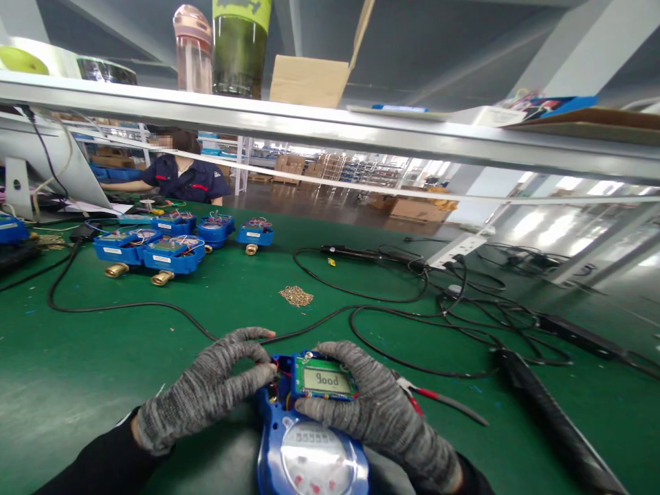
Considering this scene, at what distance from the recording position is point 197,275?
1.637 feet

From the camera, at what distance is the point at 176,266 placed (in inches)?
16.30

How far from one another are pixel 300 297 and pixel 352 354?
0.287 metres

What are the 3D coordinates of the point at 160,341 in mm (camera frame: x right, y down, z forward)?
(-286, 214, 307)

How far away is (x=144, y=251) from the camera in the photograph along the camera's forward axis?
395mm

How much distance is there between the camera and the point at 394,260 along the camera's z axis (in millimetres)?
847

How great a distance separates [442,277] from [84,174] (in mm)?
1280

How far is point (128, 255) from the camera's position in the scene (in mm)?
400

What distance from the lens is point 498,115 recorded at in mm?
435

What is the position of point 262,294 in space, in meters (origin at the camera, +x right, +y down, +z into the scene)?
(-0.164, 0.149, 0.491)

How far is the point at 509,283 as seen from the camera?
97.9cm

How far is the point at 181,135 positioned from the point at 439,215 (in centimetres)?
726.8

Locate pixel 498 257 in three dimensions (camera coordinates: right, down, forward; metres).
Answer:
(0.796, 0.067, 1.283)

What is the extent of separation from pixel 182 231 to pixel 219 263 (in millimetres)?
172

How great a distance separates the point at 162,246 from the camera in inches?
15.77

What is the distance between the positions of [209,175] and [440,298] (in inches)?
55.91

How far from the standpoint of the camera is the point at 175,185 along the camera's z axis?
1192 mm

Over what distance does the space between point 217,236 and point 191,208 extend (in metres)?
0.956
